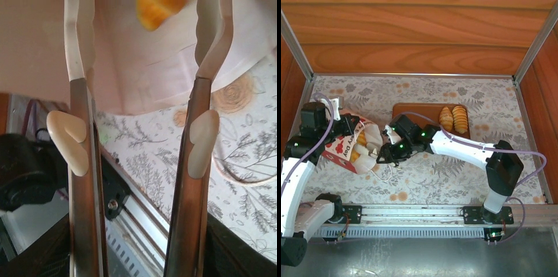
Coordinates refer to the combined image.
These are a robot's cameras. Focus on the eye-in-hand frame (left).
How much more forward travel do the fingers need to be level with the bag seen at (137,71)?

approximately 21.0 centimeters

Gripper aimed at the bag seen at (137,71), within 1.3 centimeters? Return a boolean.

false

